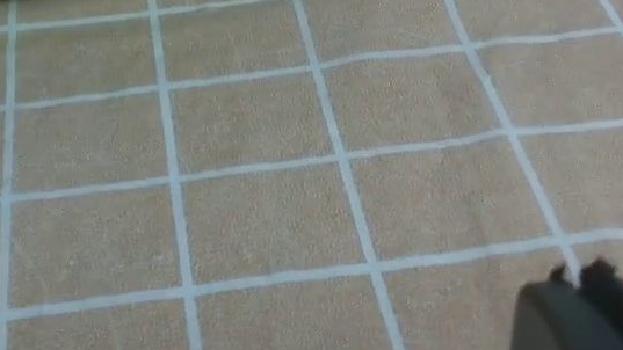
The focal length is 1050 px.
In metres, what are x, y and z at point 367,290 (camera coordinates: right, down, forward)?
(0.014, 0.029, 0.273)

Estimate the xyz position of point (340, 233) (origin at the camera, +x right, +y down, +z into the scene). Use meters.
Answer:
(0.007, 0.015, 0.285)

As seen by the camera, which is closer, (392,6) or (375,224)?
(375,224)

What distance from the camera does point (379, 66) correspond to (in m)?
0.330

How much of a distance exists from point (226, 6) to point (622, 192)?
138mm

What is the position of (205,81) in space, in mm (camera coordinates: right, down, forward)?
(-33, -29, 326)

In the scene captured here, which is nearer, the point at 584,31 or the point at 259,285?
the point at 259,285

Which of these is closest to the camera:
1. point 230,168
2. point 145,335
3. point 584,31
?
point 145,335

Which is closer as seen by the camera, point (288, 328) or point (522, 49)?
point (288, 328)

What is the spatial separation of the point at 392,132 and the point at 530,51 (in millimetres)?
56

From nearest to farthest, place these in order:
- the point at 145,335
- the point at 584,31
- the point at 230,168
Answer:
the point at 145,335
the point at 230,168
the point at 584,31

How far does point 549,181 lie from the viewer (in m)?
0.299

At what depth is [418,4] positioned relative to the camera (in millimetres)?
351

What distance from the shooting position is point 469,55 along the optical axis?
334 mm

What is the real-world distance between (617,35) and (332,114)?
0.309 ft

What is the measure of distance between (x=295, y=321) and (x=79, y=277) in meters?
0.058

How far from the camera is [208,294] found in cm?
27.1

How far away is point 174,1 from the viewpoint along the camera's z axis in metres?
0.354

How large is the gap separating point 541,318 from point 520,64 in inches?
9.25

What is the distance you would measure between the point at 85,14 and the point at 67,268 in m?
0.109

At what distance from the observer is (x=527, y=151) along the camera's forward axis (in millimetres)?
306

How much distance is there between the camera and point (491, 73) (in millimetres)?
328

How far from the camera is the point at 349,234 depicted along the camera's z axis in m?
0.285
